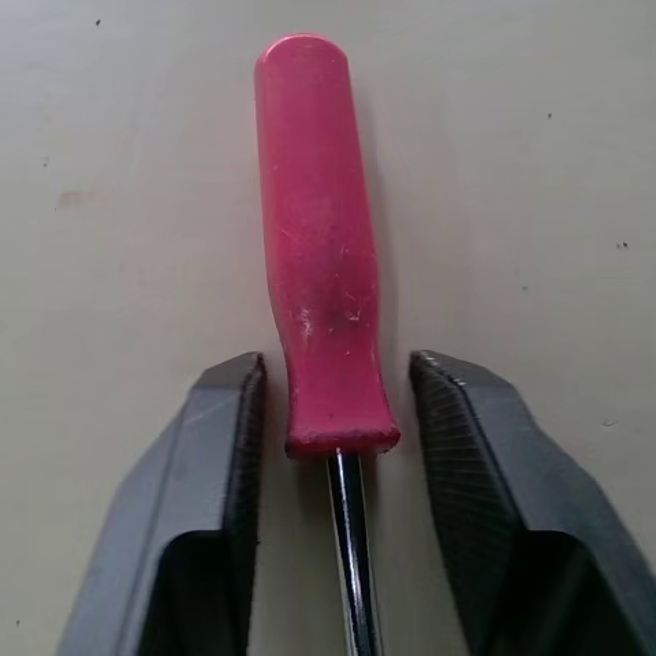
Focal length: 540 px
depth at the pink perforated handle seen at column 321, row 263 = 94 millimetres.
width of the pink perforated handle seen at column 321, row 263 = 20 millimetres.
